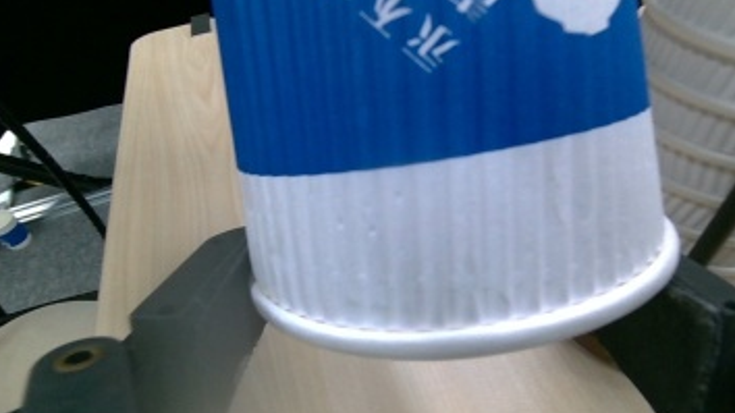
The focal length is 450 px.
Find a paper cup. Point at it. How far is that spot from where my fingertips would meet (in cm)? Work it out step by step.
Where the fingertips would meet: pixel (419, 250), depth ≈ 11.2 cm
Paper cup: pixel (461, 235), depth ≈ 5.5 cm
Ahead = object depth − fingertip depth = 5.5 − 11.2 = -5.7 cm
Right of the fingertips ≈ 0.1 cm
Down from the fingertips ≈ -0.5 cm
Distance = √(ahead² + right² + down²) = √((-5.7)² + 0.1² + (-0.5)²) = 5.7 cm
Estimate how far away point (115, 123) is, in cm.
159.0
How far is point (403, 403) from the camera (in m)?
0.193
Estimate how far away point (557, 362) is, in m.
0.200
